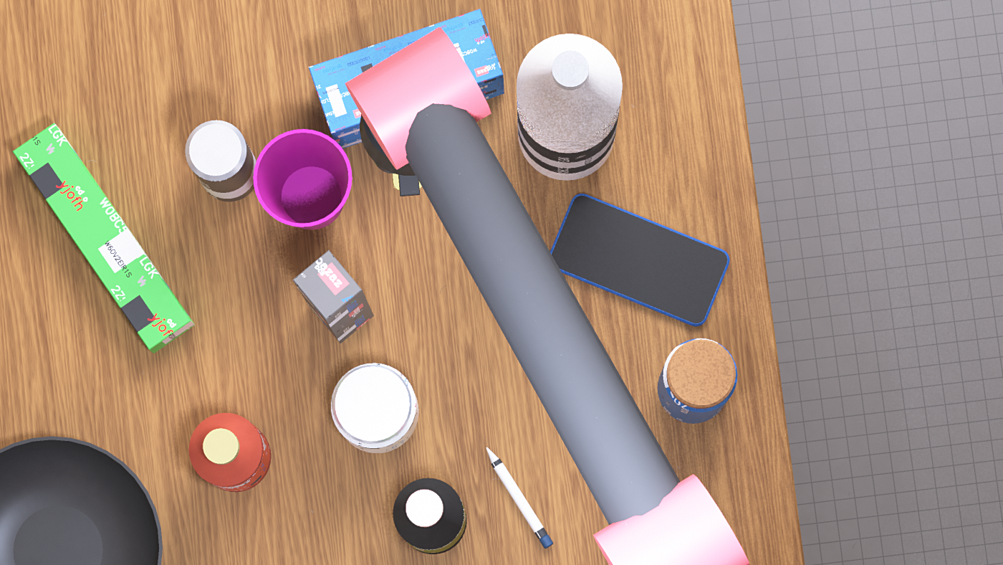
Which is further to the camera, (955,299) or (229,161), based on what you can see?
(955,299)

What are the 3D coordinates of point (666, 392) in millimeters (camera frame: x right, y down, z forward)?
(141, 94, 2734)

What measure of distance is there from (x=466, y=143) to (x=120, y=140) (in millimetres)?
785

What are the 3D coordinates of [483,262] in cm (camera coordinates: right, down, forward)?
(-1.2, -1.4, 214.3)

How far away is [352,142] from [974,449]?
972 mm

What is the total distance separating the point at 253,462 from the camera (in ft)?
9.026

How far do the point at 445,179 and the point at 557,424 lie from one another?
189mm

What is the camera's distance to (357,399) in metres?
2.765

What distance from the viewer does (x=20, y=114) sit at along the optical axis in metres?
2.894

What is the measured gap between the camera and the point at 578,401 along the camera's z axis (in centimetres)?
209.2

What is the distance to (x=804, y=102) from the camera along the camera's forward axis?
356.8 centimetres

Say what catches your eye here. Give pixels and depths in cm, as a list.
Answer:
- box (334, 296): 266.8 cm
- phone (639, 259): 286.4 cm

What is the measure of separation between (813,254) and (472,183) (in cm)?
143.6

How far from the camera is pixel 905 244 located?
3.548 meters

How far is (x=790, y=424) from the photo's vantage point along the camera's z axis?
11.566 feet

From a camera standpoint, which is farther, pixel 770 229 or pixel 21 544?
pixel 770 229

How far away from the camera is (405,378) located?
9.142 feet
